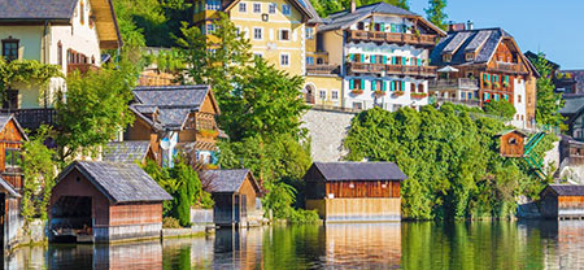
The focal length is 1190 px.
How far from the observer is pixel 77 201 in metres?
68.7

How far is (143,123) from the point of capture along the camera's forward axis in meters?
77.9

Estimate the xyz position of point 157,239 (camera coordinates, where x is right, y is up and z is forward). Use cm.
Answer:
(-776, -603, 6924)

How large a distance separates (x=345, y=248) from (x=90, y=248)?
14.3 meters

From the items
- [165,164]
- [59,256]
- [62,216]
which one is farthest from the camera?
[165,164]

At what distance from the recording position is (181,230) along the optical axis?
72.7 meters

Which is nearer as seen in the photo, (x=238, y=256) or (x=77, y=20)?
(x=238, y=256)

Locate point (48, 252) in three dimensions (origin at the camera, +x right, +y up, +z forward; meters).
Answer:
(-11.90, -5.74, 58.70)

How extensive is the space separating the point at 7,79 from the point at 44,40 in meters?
3.20

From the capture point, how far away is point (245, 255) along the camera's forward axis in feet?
197

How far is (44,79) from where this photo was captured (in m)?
69.1

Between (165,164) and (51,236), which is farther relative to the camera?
(165,164)

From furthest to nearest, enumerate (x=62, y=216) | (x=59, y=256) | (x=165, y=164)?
1. (x=165, y=164)
2. (x=62, y=216)
3. (x=59, y=256)

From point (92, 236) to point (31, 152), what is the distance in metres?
5.63

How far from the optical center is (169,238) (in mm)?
71238

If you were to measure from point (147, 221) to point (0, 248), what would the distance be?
12.0 metres

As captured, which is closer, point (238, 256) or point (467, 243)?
point (238, 256)

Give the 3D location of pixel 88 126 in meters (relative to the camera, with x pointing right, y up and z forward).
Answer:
(-11.45, 0.48, 67.34)

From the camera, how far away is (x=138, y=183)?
2629 inches

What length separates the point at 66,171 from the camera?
6330cm

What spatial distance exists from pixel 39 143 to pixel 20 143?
3.91 m

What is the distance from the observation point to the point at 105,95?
68.4m

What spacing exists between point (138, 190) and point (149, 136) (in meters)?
12.5
